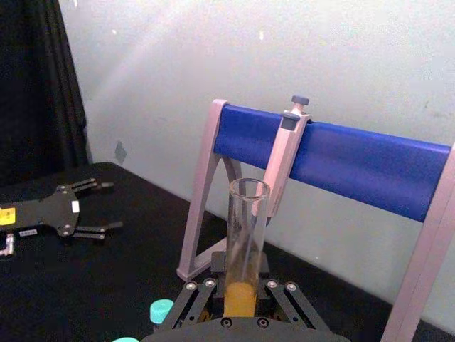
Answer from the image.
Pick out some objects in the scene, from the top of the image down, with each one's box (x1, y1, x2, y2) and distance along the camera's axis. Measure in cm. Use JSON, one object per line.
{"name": "black curtain", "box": [0, 0, 87, 186], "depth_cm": 87.9}
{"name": "teal cap", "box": [150, 299, 173, 324], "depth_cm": 23.7}

